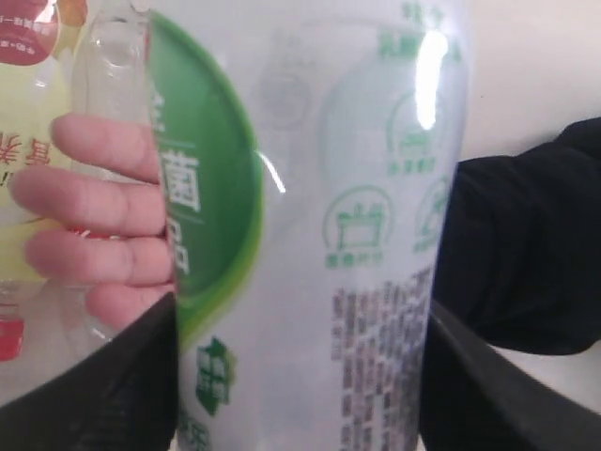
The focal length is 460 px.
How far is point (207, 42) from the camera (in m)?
0.070
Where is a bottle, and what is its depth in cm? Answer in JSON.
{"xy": [310, 116], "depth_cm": 6.8}
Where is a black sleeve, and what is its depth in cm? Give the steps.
Location: (518, 274)
Edges: (517, 156), (517, 349)
Span in the image = 349 - 156 = 193 px
True span ≈ 13.3 cm
Depth = focal length * true span / span in the image = 460 * 13.3 / 193 = 31.7 cm
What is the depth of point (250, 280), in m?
0.074
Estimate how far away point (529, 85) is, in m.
0.449
